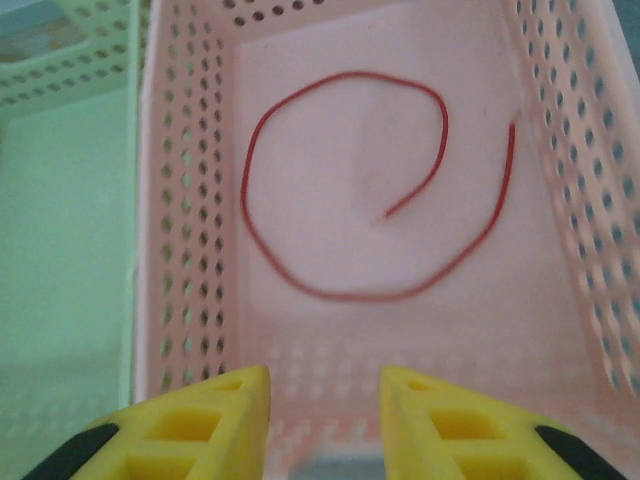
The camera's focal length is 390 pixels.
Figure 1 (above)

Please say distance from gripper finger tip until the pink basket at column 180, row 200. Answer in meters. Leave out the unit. 0.149
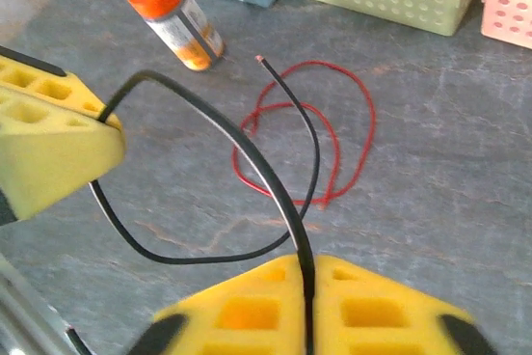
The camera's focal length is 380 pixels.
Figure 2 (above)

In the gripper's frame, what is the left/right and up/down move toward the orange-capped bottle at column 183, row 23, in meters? left: 0.130; up: 0.005
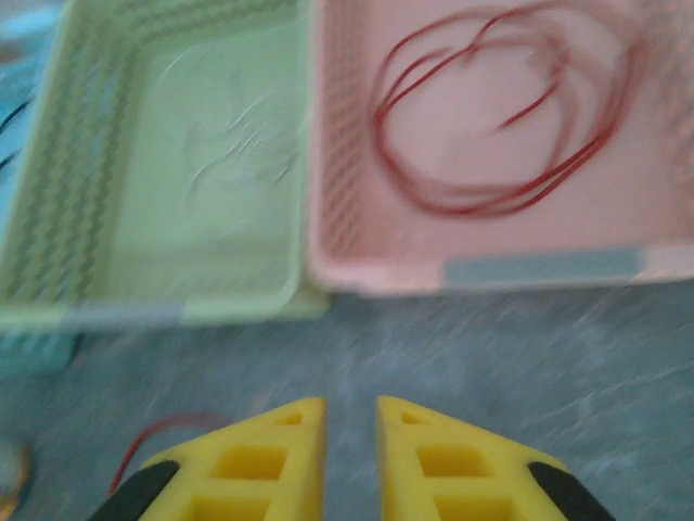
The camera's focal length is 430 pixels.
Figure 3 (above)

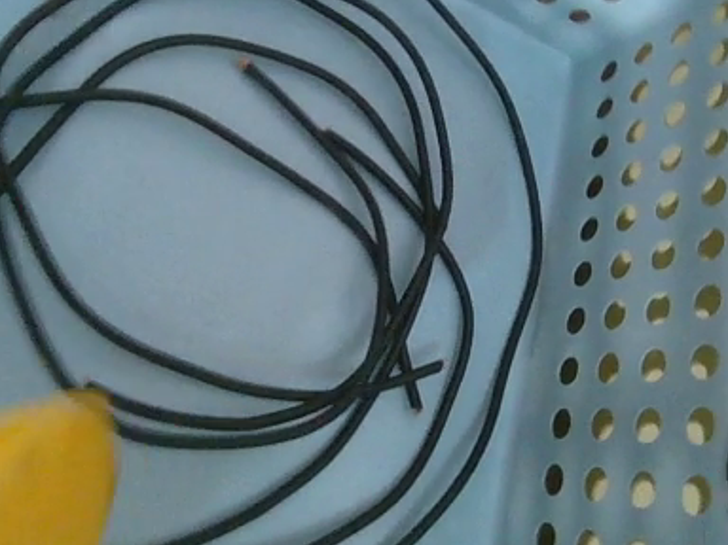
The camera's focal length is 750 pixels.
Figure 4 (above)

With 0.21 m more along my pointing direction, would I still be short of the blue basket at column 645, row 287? No.
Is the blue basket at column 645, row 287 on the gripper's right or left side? right
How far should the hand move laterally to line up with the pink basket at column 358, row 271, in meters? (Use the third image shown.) right: 0.003
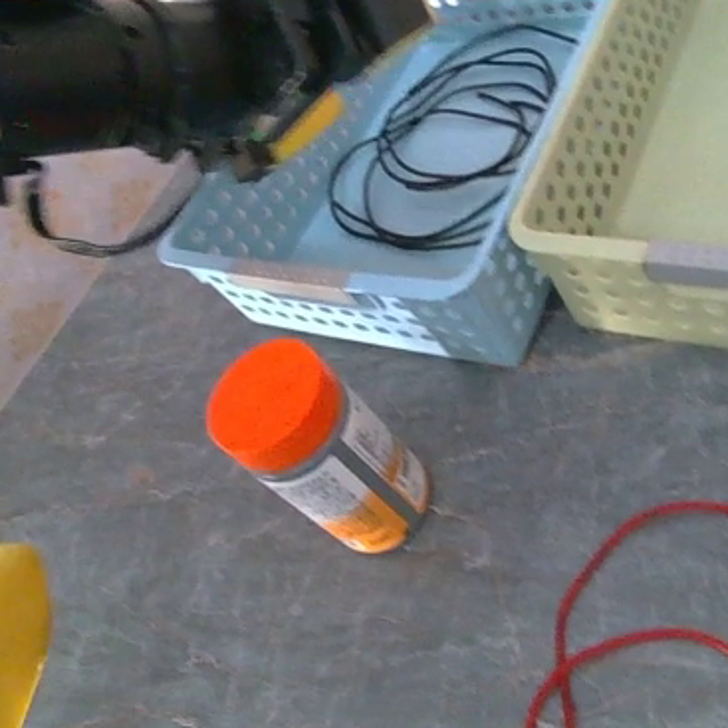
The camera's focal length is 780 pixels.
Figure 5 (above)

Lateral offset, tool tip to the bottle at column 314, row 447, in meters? left: 0.047
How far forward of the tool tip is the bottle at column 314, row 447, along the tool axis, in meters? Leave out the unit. 0.172
